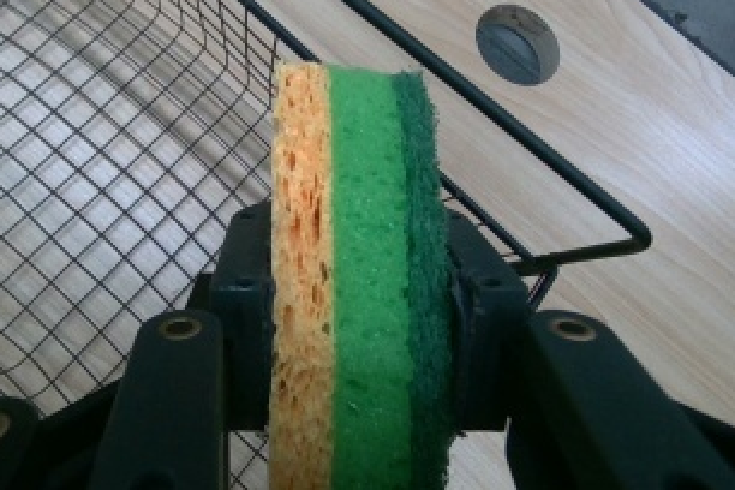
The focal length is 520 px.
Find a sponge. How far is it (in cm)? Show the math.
Pixel: (361, 428)
Edge pixels: (275, 281), (445, 281)
Span in pixels = 445 − 275 = 170 px
Actual span ≈ 2.5 cm
Distance = focal length × actual span ÷ span in pixels = 520 × 2.5 ÷ 170 = 7.6 cm
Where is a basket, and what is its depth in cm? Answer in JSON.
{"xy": [20, 193], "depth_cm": 20.8}
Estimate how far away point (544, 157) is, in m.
0.12
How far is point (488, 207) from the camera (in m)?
0.25
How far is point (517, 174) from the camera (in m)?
0.26
